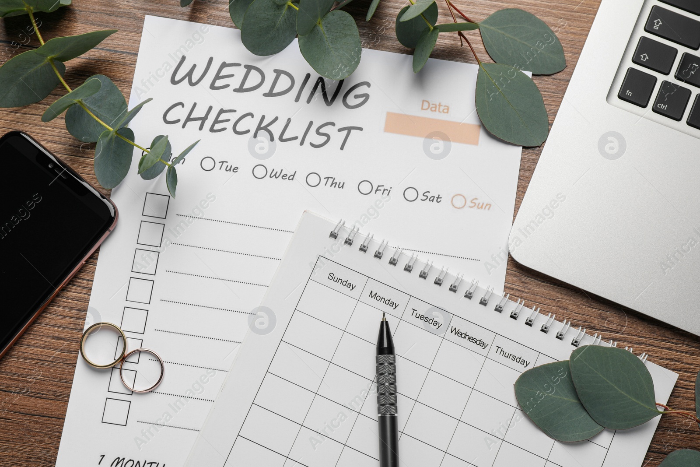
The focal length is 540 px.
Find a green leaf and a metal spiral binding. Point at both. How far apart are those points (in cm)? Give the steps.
Green leaf: pixel (554, 402), depth ≈ 26.9 cm
Metal spiral binding: pixel (474, 289), depth ≈ 28.1 cm
Gap in the image plane ≈ 6.6 cm
Depth gap = 28.1 - 26.9 = 1.2 cm
Straight-line distance = sqrt(gap in the image plane^2 + depth gap^2) = sqrt(6.6^2 + 1.2^2) = 6.7 cm
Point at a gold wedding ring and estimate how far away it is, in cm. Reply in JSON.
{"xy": [85, 339], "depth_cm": 28.2}
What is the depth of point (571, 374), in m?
0.27
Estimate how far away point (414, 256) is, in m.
0.28
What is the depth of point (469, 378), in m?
0.28
